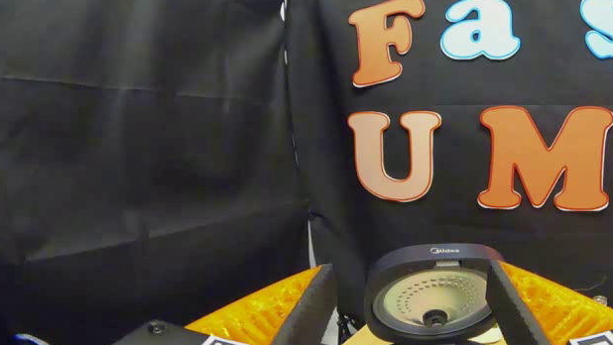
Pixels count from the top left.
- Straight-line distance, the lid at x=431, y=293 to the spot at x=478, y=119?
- Roughly 0.56 m in a straight line.
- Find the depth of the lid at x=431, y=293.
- 0.43 m or so.
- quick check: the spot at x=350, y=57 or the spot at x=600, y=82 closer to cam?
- The spot at x=600, y=82, I think.
